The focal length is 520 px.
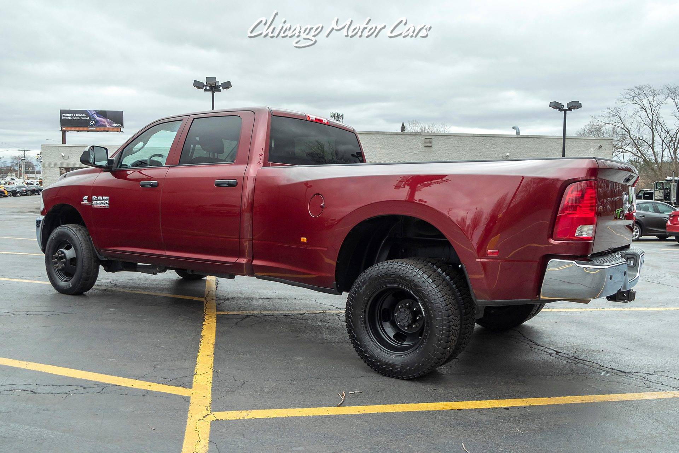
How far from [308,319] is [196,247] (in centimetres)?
136

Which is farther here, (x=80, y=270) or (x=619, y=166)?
(x=80, y=270)

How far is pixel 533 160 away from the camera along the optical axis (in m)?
3.06

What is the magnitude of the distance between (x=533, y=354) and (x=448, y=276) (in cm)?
141

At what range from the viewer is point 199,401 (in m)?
3.11

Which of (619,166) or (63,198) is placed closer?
(619,166)

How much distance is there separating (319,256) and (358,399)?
3.75ft

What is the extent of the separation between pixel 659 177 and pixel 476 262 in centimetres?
5217

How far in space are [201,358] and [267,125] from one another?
6.59ft

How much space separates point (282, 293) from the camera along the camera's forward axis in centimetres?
661

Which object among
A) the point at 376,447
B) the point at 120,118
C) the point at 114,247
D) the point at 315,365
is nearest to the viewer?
the point at 376,447

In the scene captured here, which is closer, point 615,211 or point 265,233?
point 615,211

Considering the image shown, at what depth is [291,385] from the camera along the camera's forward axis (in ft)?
11.1

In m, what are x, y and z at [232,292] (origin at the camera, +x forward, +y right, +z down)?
(6.55, -1.34, 0.83)

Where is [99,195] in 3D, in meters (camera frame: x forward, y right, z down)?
(5.54, -2.55, -0.33)

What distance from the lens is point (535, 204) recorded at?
9.86ft

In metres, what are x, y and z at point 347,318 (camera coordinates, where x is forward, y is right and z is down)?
(3.74, 0.06, 0.66)

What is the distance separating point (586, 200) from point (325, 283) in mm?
1906

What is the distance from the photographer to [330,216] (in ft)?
12.5

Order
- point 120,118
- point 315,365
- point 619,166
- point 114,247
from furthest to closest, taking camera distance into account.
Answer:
point 120,118 > point 114,247 > point 315,365 > point 619,166

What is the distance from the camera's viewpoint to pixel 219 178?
449 centimetres

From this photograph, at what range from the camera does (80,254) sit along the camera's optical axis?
5.66 metres

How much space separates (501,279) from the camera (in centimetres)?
312
